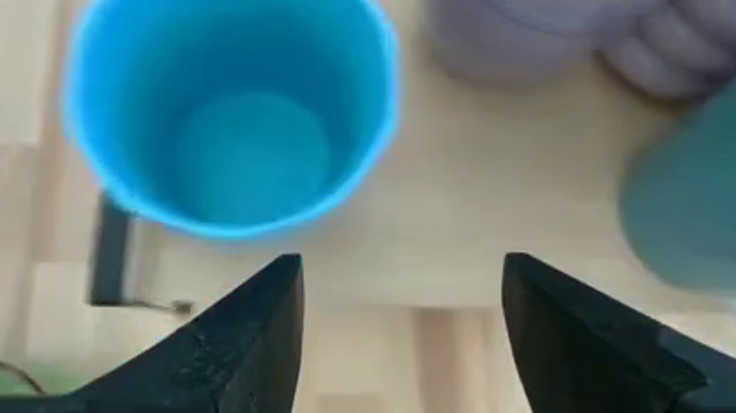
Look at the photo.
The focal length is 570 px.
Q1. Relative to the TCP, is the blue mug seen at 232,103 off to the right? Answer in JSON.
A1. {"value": false}

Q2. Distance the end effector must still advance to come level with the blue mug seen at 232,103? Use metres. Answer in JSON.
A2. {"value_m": 0.145}

